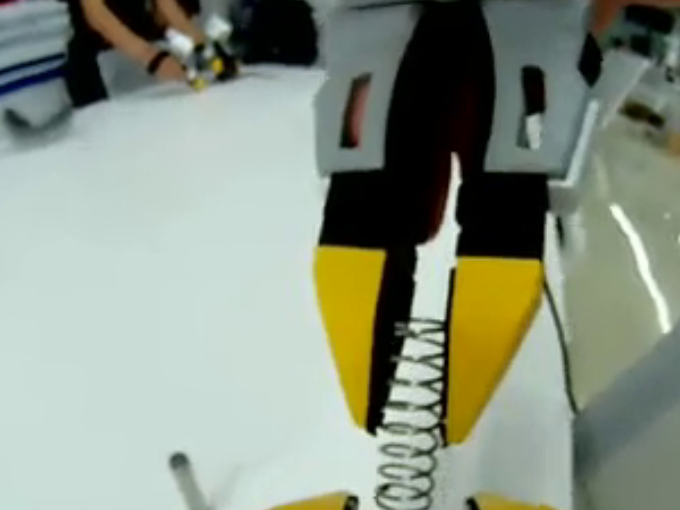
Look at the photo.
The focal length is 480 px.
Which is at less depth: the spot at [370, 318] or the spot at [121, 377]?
spot at [370, 318]
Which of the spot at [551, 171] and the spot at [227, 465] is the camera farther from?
spot at [227, 465]
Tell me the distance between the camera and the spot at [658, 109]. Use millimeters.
4247
